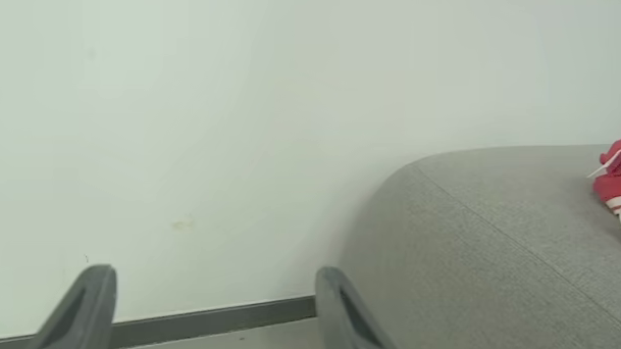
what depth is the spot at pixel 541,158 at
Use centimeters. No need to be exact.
The distance from the camera to the spot at pixel 541,158 is 70 centimeters.
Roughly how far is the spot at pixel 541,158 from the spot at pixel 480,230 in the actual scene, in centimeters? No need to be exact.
Measured point to point, the spot at pixel 541,158 and the spot at pixel 480,230 are 18 centimeters apart.
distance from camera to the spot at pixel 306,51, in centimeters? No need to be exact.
Along the camera's viewing axis, the spot at pixel 306,51 is 62 centimeters out.
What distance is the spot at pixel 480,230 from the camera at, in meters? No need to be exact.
Seen from the camera, the spot at pixel 480,230 lies at a depth of 0.57 meters.
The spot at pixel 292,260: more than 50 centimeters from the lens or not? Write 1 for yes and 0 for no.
1
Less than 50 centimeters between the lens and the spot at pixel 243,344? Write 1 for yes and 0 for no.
0
